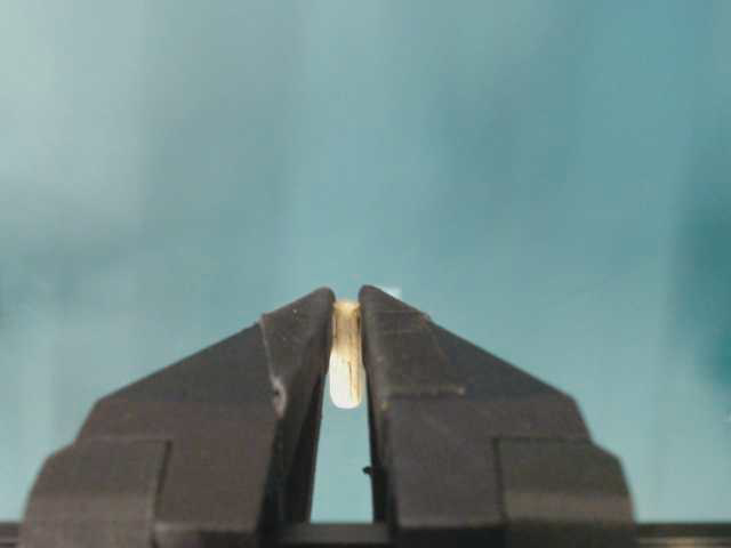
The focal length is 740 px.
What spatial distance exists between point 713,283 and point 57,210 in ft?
0.723

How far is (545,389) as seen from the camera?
9.2 centimetres

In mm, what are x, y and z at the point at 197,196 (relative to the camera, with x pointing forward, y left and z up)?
(245, 54, 29)

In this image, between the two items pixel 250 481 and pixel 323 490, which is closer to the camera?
pixel 250 481

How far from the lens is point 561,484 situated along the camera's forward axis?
7.8 centimetres

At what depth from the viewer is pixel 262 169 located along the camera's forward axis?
0.798 ft

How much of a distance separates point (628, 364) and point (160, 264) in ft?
0.534

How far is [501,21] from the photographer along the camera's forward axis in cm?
23.4

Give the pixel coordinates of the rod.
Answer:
(345,369)

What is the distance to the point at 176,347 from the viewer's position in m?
0.254

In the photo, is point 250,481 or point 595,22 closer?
point 250,481

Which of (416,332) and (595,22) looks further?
(595,22)

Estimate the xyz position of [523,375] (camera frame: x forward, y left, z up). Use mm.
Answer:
(98, -21, -12)

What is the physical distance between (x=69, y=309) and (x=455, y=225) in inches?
5.24

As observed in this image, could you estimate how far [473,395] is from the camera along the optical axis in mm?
91

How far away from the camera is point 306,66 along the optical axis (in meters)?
0.237

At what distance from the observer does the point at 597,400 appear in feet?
0.844

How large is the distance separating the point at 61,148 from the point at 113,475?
7.41 inches
